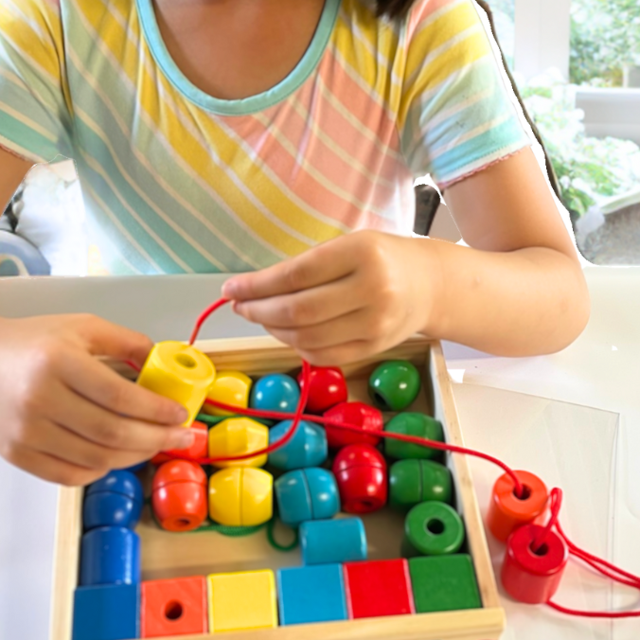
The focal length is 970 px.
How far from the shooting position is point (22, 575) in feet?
1.78

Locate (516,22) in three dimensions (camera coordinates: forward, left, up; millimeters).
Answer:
(2231, -446, 678)

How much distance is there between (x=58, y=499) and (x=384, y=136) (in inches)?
17.0

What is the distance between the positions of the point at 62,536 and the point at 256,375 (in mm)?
182

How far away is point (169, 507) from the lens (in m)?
0.54

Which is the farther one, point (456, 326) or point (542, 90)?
point (542, 90)

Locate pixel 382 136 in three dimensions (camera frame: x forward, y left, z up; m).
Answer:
(0.84, -0.05, 0.16)

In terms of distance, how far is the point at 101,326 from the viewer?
1.84 ft

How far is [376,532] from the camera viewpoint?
567 mm

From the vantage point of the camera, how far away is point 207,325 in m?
0.72

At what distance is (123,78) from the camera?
2.61ft

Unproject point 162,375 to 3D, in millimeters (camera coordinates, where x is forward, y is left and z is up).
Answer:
(536, 88, -31)

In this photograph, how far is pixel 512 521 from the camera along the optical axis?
56 centimetres

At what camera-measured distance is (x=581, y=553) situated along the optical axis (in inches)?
22.1

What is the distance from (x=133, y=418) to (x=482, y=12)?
56 cm

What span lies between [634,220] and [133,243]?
1524 mm

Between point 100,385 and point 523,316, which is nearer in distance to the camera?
point 100,385

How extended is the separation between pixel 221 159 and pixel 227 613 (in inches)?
17.4

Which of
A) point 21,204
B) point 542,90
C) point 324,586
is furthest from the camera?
point 542,90

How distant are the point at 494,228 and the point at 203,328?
0.23 meters

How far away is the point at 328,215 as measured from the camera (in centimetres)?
88

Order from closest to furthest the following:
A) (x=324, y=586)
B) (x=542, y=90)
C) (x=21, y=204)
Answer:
(x=324, y=586), (x=21, y=204), (x=542, y=90)

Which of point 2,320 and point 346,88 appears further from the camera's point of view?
point 346,88
